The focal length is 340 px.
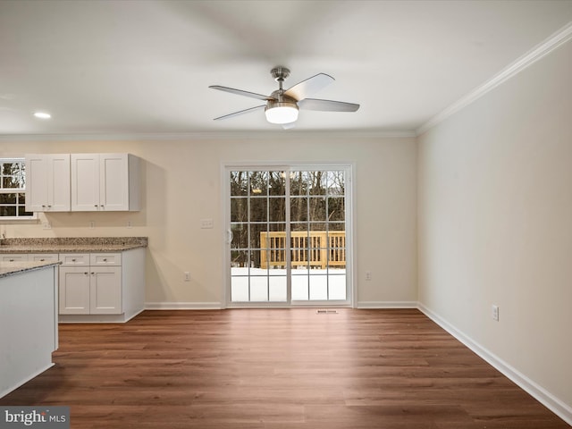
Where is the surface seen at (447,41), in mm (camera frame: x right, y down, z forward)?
(1059, -1136, 2236)

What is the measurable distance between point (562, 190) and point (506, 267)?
81 centimetres

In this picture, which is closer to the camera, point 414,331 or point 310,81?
point 310,81

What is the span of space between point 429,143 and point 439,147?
0.96ft

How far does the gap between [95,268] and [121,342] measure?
3.53 ft

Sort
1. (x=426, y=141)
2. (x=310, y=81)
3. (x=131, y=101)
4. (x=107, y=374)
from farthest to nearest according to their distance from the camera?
(x=426, y=141) → (x=131, y=101) → (x=107, y=374) → (x=310, y=81)

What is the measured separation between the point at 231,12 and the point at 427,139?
317cm

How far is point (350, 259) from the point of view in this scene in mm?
4746

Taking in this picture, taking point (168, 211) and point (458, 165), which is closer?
point (458, 165)

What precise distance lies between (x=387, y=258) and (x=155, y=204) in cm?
328

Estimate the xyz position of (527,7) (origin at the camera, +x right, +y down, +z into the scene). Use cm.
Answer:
(132, -113, 186)

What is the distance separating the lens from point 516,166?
2.60 meters

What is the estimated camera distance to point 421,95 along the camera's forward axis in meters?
3.27

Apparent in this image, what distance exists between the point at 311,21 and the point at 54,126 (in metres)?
3.80

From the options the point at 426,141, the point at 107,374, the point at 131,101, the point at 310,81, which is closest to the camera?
the point at 310,81

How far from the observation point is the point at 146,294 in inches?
184

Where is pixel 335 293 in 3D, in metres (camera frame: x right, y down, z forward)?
(0.70, 1.12, 4.84)

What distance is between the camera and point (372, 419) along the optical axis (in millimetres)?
2115

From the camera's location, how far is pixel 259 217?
483 cm

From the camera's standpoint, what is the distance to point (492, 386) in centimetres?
253

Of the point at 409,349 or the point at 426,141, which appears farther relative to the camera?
the point at 426,141

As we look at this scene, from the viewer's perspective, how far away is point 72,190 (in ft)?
14.5

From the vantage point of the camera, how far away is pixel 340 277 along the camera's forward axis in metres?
4.84
